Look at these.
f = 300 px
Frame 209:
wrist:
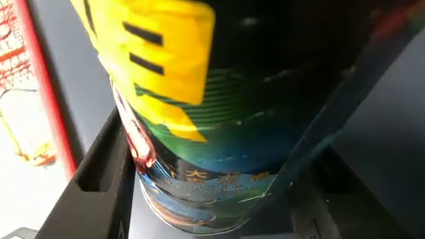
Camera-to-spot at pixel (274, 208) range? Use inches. 7.1 in.
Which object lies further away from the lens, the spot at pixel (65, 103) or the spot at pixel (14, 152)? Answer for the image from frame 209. I think the spot at pixel (14, 152).
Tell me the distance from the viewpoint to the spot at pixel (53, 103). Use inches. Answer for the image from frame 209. Approximately 8.6 in.
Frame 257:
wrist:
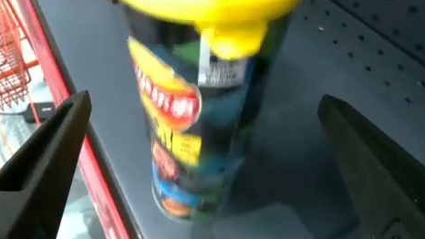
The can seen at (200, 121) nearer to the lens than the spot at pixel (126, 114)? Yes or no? yes
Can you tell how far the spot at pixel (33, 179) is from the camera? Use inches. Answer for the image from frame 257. It's roughly 2.9 in from the lens.
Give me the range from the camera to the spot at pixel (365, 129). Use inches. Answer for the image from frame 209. Maybe 8.3 in.
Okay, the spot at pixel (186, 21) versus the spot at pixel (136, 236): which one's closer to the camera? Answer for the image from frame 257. The spot at pixel (186, 21), by the look of it.
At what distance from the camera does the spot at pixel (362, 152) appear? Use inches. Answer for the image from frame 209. It's about 8.0 in away.
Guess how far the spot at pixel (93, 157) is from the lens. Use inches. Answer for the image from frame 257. Approximately 11.1 in.
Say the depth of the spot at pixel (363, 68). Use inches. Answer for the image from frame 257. 13.8 in from the camera.
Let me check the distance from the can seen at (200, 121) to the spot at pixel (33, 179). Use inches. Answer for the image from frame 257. The distance is about 2.6 in.
